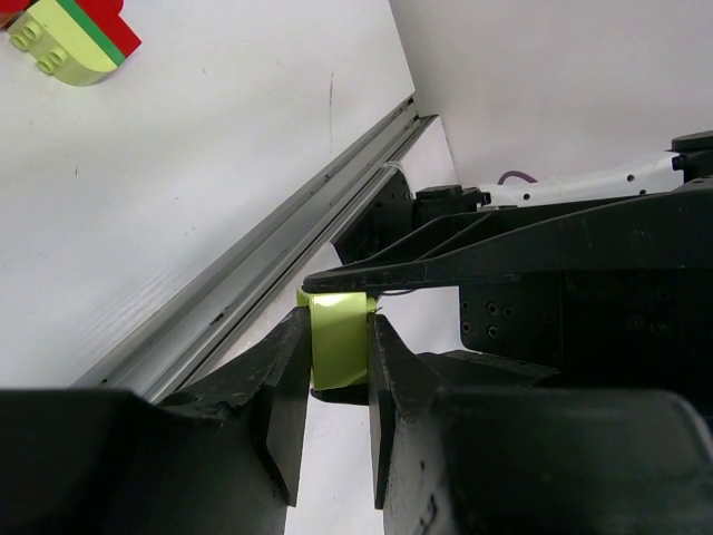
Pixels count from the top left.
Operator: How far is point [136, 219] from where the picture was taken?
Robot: 31.5 centimeters
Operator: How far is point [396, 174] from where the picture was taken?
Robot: 61.3 centimeters
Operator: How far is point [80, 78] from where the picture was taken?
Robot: 27.6 centimeters
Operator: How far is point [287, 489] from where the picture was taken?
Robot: 10.1 centimeters
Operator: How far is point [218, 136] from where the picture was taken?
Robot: 37.9 centimeters
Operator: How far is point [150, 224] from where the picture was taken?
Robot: 32.4 centimeters
